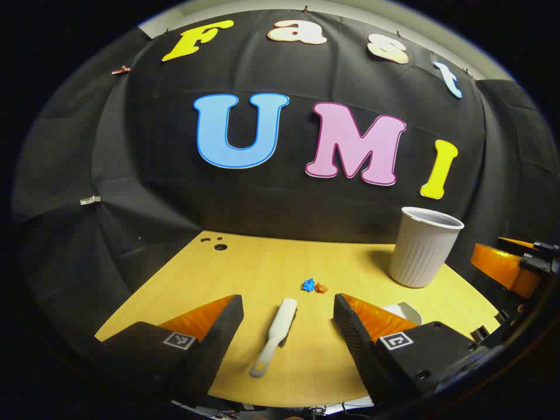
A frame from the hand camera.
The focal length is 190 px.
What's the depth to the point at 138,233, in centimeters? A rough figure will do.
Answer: 59 centimeters
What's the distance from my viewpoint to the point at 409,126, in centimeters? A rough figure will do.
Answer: 45 centimeters
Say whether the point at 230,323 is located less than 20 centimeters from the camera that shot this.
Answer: yes
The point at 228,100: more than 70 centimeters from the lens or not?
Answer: no
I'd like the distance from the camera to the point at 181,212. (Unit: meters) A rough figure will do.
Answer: 0.63 meters
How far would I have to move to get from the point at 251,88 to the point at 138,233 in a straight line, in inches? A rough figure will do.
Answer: 28 inches
